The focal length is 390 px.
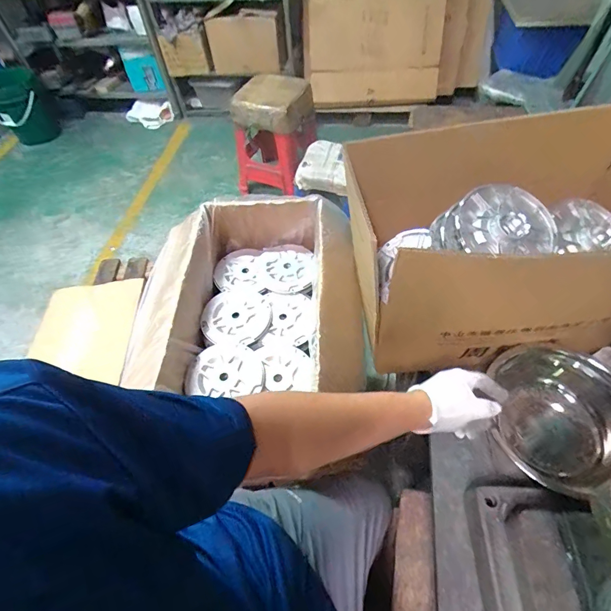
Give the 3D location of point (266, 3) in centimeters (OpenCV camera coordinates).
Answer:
(-18.2, -142.3, 185.3)

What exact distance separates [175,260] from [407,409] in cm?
52.9

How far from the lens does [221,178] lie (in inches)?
91.32

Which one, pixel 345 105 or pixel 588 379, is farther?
pixel 345 105

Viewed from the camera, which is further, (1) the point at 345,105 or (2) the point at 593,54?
(1) the point at 345,105

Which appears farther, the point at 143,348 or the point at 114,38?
the point at 114,38

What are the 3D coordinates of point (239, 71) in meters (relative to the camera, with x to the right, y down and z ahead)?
(-0.375, -1.327, 2.233)

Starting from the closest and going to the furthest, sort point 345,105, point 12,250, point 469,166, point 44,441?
point 44,441
point 469,166
point 12,250
point 345,105

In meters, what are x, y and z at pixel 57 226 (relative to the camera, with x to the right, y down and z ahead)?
(-1.228, -0.390, 1.949)

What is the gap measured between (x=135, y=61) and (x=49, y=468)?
2.71 meters

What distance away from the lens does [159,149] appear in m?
2.28

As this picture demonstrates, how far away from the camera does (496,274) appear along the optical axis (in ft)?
2.04

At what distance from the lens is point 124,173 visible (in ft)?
7.02

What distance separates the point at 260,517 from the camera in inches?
20.16

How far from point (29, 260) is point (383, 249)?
72.15 inches

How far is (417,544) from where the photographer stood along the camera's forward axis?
2.677 feet

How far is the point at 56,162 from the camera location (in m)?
2.09

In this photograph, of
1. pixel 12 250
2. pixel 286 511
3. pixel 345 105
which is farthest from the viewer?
pixel 345 105

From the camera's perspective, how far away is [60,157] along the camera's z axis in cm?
211.1

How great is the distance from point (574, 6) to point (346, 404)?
206.6cm

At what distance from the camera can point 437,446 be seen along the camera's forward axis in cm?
64.4

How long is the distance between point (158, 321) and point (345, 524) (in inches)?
17.46

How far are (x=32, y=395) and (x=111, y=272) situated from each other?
5.410ft
